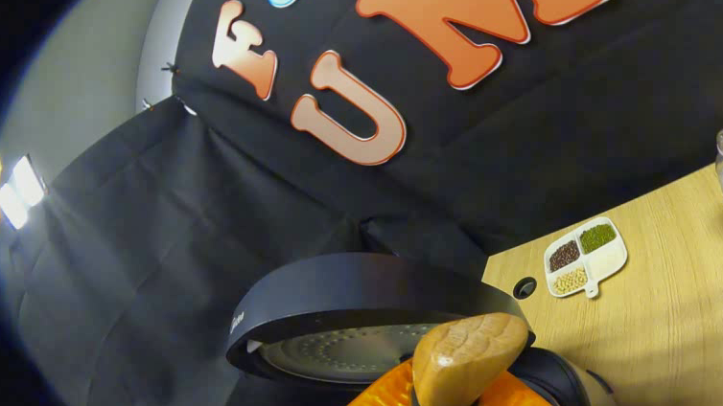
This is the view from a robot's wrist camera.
point (x=675, y=365)/point (x=687, y=159) farther from lens: Point (x=687, y=159).
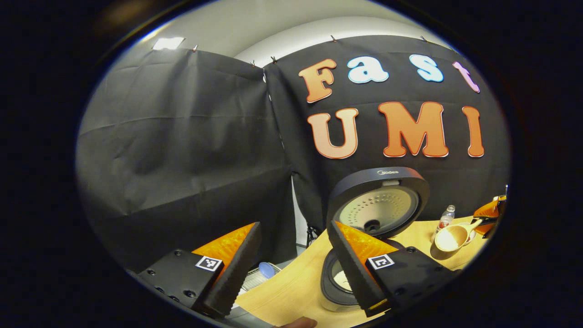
point (x=246, y=142)/point (x=294, y=195) farther from lens: Point (x=294, y=195).
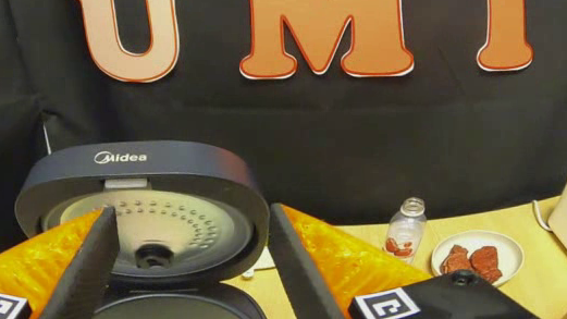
point (x=176, y=223)/point (x=306, y=47) farther from lens: Point (x=306, y=47).
